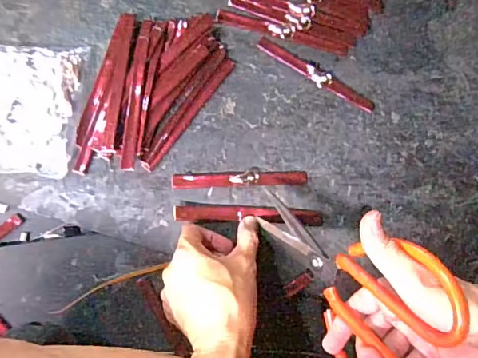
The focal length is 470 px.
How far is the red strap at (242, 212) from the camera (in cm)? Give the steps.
Edges: (173, 212), (322, 217)
Real span: about 15.4 cm
Span in pixels = sqrt((322 - 173)^2 + (217 - 212)^2) = 149 px
Distance = focal length * real span / span in pixels = 470 * 15.4 / 149 = 48.6 cm
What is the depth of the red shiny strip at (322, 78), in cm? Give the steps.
Edges: (260, 38), (373, 111)
Real span: about 14.4 cm
Span in pixels = sqrt((373 - 260)^2 + (111 - 38)^2) = 135 px
Distance = focal length * real span / span in pixels = 470 * 14.4 / 135 = 50.1 cm
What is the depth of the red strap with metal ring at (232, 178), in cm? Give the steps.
Edges: (171, 181), (307, 177)
Real span: about 14.2 cm
Span in pixels = sqrt((307 - 171)^2 + (181 - 177)^2) = 136 px
Distance = focal length * real span / span in pixels = 470 * 14.2 / 136 = 49.1 cm
